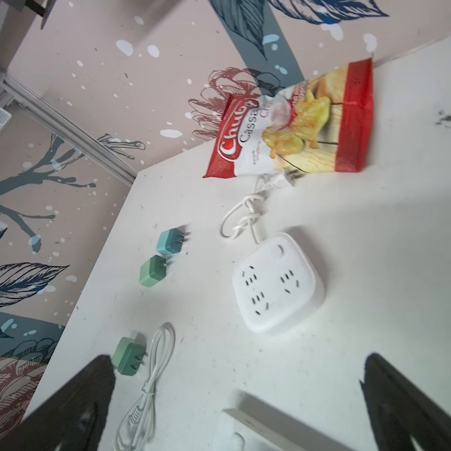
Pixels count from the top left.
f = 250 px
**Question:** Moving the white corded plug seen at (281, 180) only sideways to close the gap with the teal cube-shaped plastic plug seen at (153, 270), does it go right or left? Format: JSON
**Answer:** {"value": "left"}

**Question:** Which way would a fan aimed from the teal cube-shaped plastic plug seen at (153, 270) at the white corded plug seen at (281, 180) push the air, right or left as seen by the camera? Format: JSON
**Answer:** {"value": "right"}

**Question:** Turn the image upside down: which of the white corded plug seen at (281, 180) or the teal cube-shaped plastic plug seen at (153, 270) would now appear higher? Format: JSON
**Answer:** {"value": "the teal cube-shaped plastic plug"}

